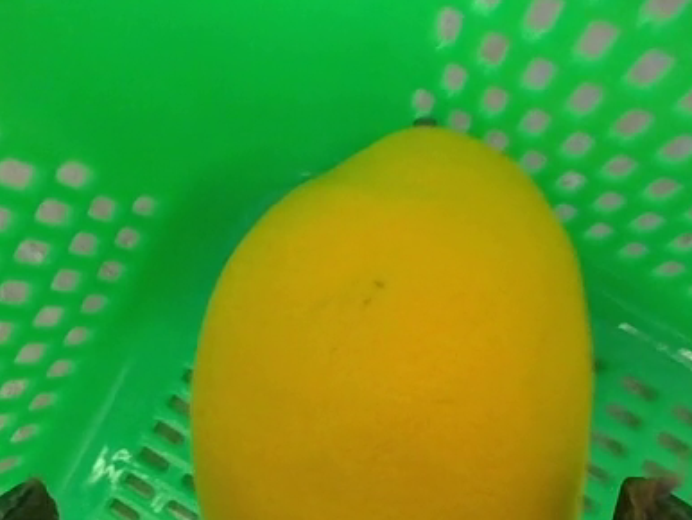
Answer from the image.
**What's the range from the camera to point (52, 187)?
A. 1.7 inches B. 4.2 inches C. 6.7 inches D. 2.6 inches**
B. 4.2 inches

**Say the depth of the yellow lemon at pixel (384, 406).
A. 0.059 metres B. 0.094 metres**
B. 0.094 metres

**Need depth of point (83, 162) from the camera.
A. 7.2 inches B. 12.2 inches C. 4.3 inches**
C. 4.3 inches

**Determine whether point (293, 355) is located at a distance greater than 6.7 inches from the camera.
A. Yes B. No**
B. No

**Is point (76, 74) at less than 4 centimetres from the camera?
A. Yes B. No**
B. No

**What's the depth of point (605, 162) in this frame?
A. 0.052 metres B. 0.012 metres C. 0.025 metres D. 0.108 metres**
D. 0.108 metres

